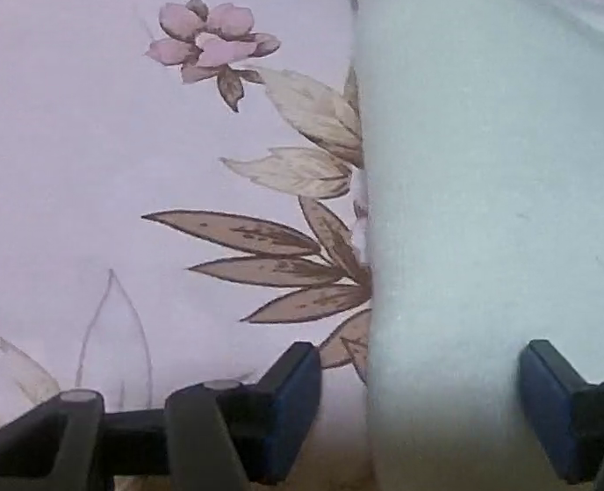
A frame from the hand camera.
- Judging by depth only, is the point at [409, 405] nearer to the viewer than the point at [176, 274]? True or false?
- true
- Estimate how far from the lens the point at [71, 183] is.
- about 0.193 meters
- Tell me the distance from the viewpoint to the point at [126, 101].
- about 0.217 meters
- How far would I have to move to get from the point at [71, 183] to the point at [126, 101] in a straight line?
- about 0.040 meters
